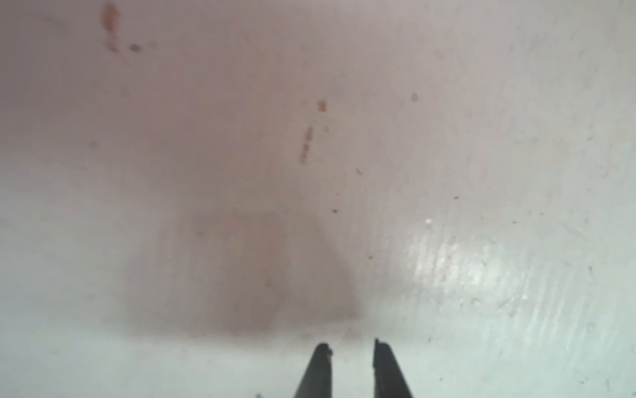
(1) Please tell me the depth of the spot at (497, 6) as seen from the camera.
Solution: 3 in
(2) i need the depth for the spot at (242, 334)
Solution: 5 in
(3) So how far is the spot at (127, 100) from the spot at (450, 36)?
Solution: 4 in
